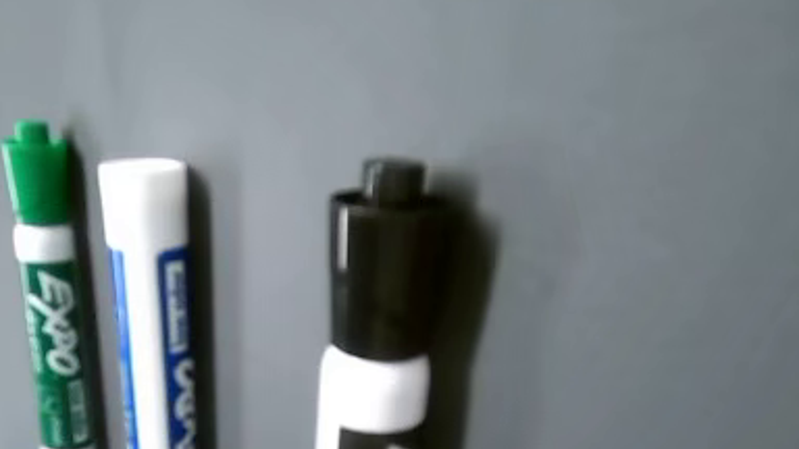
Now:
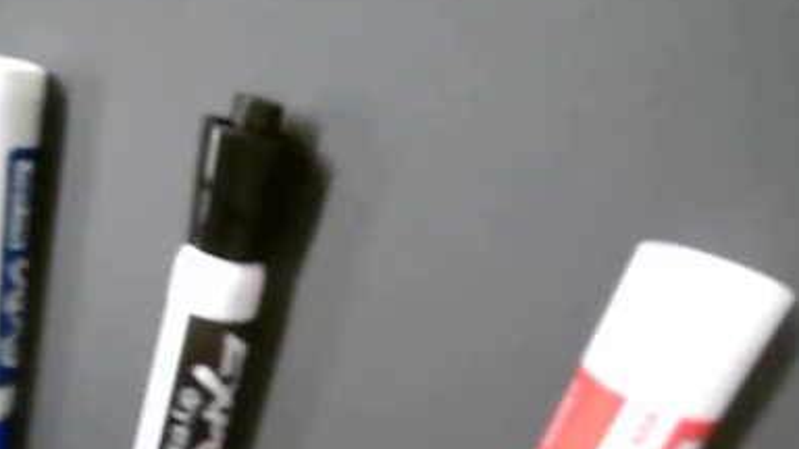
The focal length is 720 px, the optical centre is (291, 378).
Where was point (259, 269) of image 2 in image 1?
[419, 364]
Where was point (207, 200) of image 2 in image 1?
[344, 295]
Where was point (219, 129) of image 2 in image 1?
[347, 211]
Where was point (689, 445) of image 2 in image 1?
out of view
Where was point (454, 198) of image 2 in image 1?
[677, 250]
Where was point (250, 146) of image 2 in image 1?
[386, 225]
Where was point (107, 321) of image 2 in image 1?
[272, 420]
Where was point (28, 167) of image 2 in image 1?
[178, 268]
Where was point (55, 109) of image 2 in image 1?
[198, 202]
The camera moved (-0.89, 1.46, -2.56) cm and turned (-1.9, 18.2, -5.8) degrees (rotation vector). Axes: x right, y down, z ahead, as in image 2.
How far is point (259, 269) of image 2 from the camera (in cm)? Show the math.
In image 1: (419, 364)
Lens distortion: small
Without the rotation = (419, 364) rotated by (1.9, -18.2, 5.8) degrees = (191, 341)
Shift in y = 341 - 269 = 72 px
Pixels from centre = 341 - 378 = -37 px
Depth = (focal length * move down - pixels from centre * move ahead) / shift = (720 * 1.46 - (-37) * (-2.56)) / 72 = (1051.2 - 94.72) / 72 = 956.48 / 72 = 13.3 cm
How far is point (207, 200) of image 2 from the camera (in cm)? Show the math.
In image 1: (344, 295)
Lens distortion: small
Without the rotation = (344, 295) rotated by (1.9, -18.2, 5.8) degrees = (122, 262)
Shift in x = 122 - 207 = -85 px
Pixels from centre = 122 - 291 = -169 px
Depth = (focal length * move right - pixels from centre * move ahead) / shift = (720 * (-0.89) - (-169) * (-2.56)) / (-85) = (-640.8 - 432.64) / (-85) = -1073.44 / (-85) = 12.6 cm
